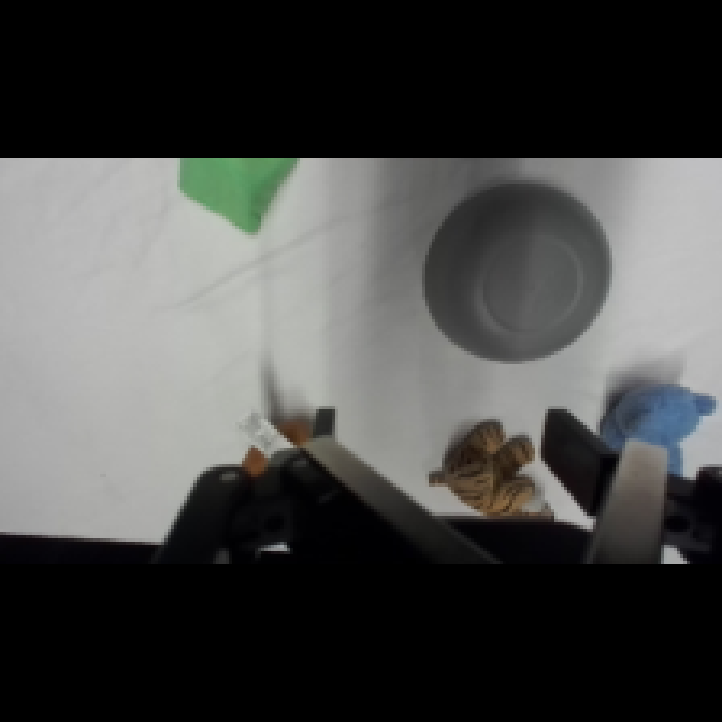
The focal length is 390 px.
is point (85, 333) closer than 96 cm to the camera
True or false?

True.

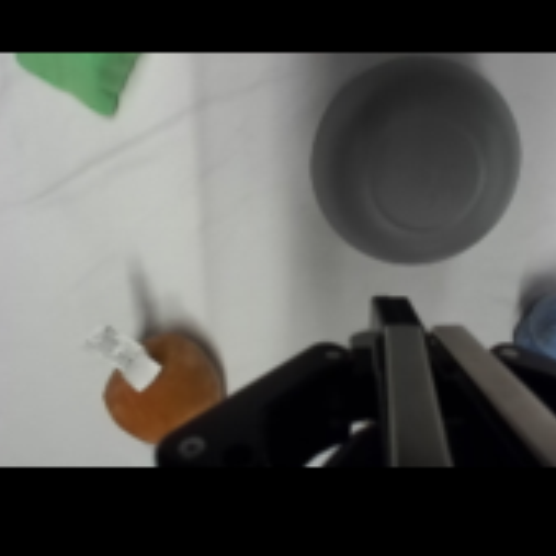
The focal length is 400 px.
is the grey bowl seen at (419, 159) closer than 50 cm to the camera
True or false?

True.

